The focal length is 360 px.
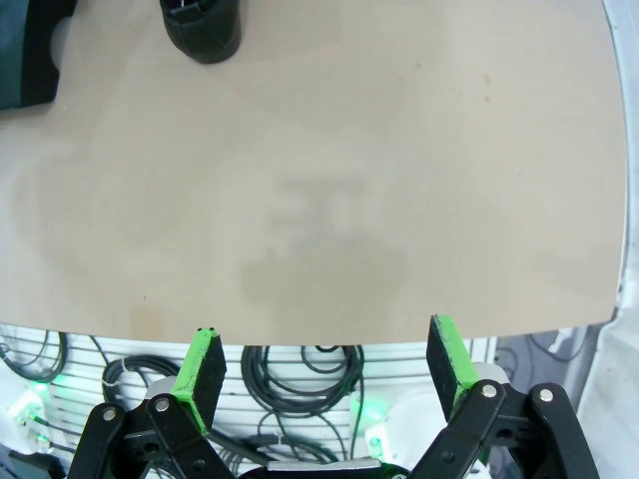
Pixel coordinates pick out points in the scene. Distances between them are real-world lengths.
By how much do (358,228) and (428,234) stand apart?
0.238 feet

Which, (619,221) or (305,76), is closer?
(305,76)

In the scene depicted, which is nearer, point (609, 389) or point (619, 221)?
point (619, 221)

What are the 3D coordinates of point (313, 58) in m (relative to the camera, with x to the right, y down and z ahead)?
(-0.007, -0.194, 0.330)

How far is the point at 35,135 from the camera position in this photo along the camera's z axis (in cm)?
33.5

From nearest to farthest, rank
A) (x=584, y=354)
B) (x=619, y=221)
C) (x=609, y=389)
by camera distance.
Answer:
(x=619, y=221)
(x=609, y=389)
(x=584, y=354)

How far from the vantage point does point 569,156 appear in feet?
1.13

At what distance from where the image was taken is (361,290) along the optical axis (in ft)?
1.21

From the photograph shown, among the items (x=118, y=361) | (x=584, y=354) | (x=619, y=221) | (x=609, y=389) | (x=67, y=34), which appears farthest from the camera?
(x=584, y=354)

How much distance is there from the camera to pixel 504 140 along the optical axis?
343 millimetres

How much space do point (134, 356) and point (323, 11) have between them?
1.849 feet

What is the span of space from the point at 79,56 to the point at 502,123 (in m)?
0.50

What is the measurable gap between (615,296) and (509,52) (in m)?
0.34

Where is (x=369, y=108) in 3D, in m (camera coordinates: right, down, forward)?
(0.049, -0.141, 0.338)

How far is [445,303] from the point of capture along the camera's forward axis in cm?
37.0

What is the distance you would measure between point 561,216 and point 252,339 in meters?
0.38

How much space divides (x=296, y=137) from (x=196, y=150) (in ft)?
0.34

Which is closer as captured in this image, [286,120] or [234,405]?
[286,120]

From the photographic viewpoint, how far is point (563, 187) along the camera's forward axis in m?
0.35

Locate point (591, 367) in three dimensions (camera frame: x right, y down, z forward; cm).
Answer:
(125.1, 53.9, 127.5)

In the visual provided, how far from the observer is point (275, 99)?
0.34 meters

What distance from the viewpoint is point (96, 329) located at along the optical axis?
37.4 cm

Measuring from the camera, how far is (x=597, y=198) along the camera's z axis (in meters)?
0.35
